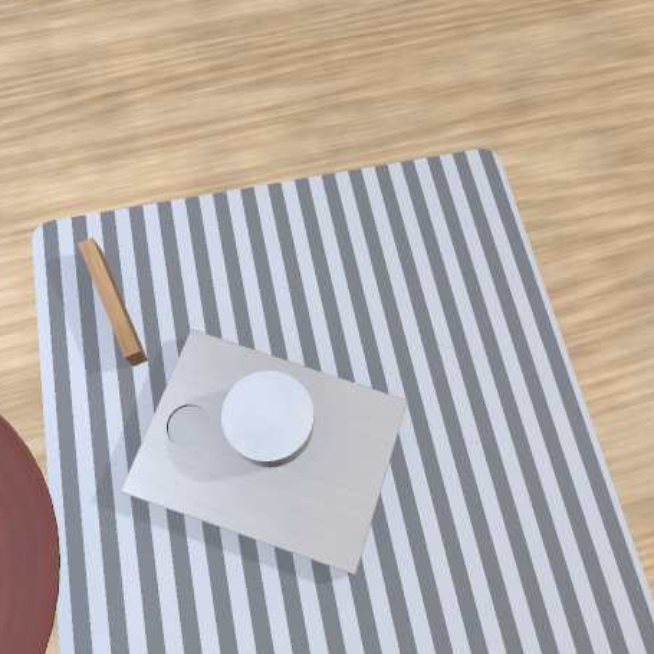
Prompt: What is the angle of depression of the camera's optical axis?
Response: 70°.

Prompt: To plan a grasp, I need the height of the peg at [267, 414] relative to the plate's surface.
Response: 2.4 cm.

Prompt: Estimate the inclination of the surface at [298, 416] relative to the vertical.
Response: 90°.

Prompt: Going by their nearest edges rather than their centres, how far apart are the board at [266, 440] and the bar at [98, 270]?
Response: 2.1 cm.

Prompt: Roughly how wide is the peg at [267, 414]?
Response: 4.7 cm.

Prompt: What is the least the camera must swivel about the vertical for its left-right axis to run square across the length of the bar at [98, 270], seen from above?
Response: 29°.

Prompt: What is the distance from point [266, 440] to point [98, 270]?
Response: 14.6 cm.

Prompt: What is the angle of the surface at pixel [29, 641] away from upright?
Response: 60°.

